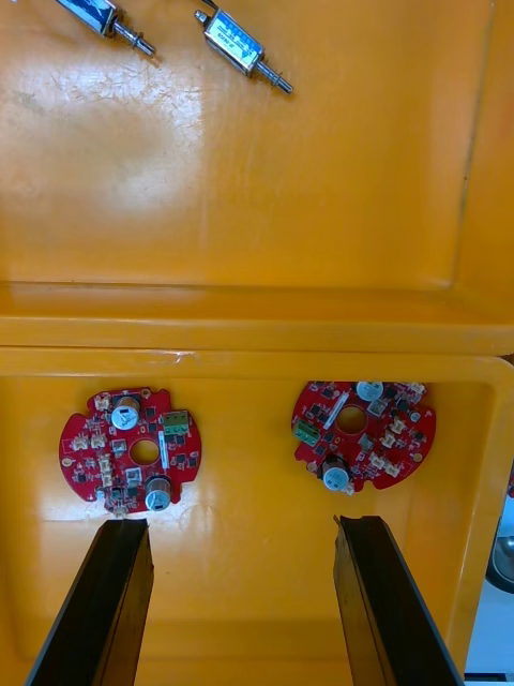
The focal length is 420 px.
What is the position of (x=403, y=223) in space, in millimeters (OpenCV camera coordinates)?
(93, -65, 248)

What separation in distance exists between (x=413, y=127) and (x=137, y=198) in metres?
0.162

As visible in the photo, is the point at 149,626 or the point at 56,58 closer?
the point at 56,58

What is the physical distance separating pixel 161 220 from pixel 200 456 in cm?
15.5

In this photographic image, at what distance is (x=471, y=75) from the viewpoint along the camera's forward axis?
0.228m

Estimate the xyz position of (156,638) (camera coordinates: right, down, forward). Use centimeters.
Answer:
(-7.2, 24.3, 33.1)

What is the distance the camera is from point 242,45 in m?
0.208

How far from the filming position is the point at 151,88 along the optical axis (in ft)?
0.744

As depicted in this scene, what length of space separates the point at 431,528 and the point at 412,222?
0.647 ft

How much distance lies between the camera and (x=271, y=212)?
0.806 feet

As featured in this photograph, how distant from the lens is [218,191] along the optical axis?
0.795 feet

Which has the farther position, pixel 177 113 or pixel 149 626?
pixel 149 626

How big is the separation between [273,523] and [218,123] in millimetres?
266

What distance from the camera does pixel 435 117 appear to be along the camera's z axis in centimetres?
23.3

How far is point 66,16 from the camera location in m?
0.217

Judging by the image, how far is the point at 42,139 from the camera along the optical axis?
0.233 metres

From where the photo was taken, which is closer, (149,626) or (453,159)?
(453,159)

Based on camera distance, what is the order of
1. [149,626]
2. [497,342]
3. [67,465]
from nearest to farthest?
[497,342] → [67,465] → [149,626]

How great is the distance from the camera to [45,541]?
30.5 centimetres

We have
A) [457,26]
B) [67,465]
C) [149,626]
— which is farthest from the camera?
[149,626]

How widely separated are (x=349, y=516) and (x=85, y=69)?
0.330m

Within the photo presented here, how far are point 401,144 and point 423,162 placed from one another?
17 millimetres

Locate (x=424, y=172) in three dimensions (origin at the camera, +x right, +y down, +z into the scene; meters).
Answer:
(0.103, -0.093, 0.241)
